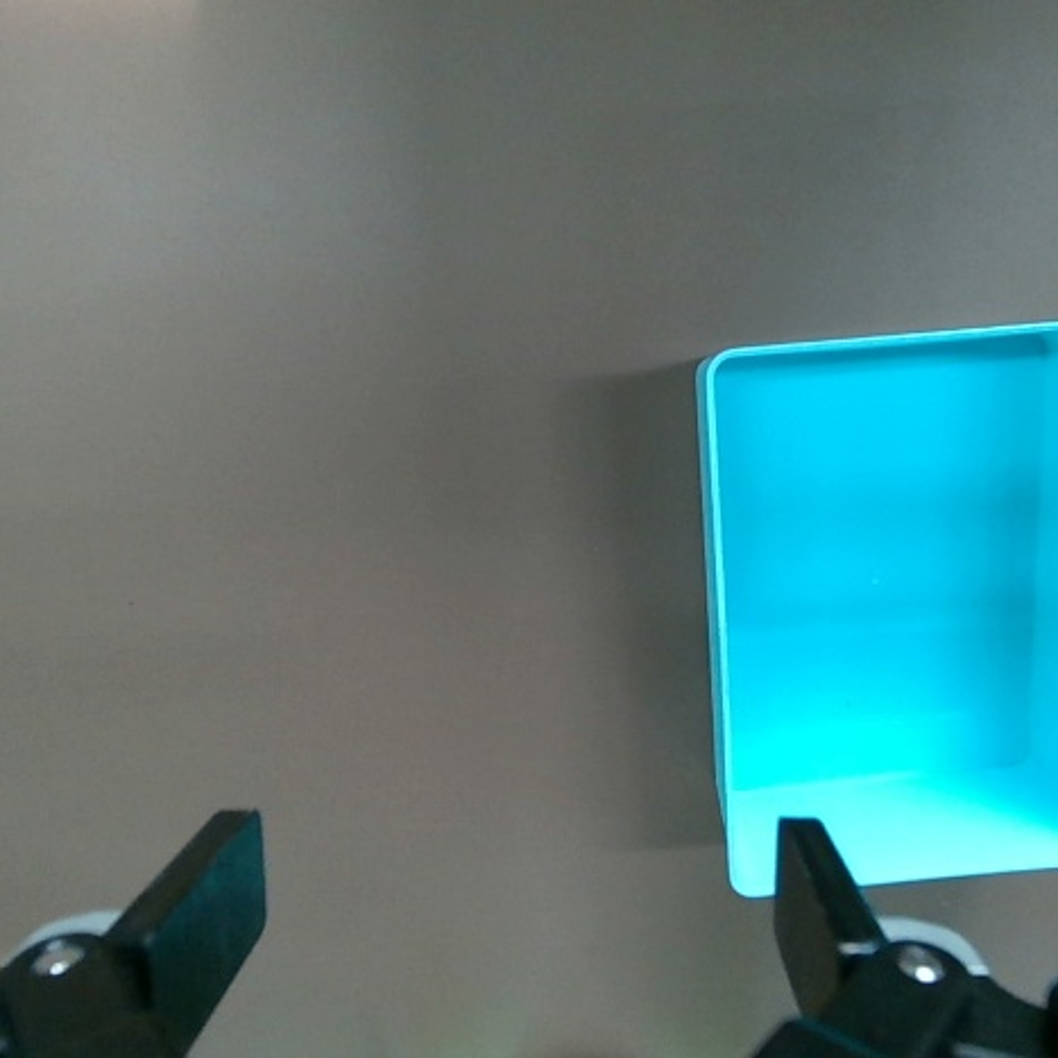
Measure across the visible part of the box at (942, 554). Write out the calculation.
Actual span ≈ 30.2 cm
Opposite edges: (930, 335), (961, 875)
Apparent span = √((961 − 930)² + (875 − 335)²) = 541 px
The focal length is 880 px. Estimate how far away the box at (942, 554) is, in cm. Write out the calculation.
Depth = focal length × actual span ÷ apparent span = 880 × 30.2 ÷ 541 = 49.1 cm
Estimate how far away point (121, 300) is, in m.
0.47
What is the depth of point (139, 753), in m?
0.53
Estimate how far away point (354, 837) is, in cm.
54.1
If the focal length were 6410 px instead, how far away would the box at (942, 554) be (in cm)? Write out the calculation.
Depth = focal length × actual span ÷ apparent span = 6410 × 30.2 ÷ 541 = 357.8 cm
